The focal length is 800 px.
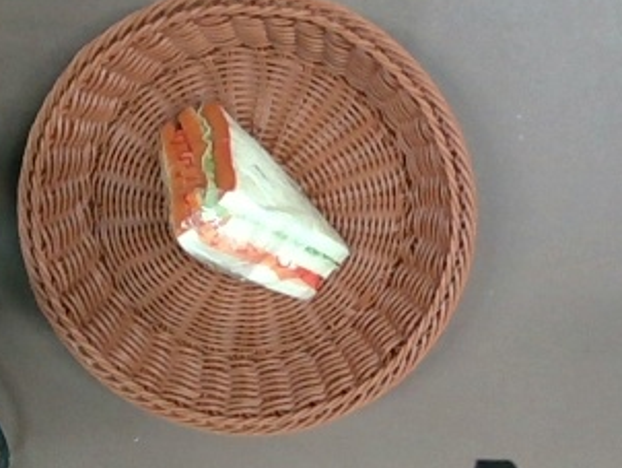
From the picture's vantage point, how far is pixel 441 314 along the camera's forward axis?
526 mm

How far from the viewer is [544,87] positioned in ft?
1.804

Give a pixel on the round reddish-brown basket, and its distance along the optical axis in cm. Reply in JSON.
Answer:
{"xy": [402, 308], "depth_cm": 54.4}

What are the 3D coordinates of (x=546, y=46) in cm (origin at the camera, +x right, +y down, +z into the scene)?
(16.1, -12.8, 54.3)

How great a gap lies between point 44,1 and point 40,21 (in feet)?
0.046

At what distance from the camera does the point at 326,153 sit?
1.788 feet

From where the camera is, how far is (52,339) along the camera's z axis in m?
0.587

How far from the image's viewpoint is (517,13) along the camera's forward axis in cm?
53.8

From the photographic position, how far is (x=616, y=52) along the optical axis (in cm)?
54.5

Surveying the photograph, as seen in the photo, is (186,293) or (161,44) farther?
(186,293)

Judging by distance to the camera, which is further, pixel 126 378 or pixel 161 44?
pixel 126 378

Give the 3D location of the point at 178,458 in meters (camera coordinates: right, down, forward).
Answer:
(-0.101, 0.170, 0.610)

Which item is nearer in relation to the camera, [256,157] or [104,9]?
[256,157]

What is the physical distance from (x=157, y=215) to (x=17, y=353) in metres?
0.153

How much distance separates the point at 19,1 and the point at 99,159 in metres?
0.119

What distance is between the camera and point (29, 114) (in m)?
0.549

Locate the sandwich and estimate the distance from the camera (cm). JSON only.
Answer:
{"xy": [252, 211], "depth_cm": 43.9}

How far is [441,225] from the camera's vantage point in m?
0.522

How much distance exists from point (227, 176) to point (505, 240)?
0.234 metres
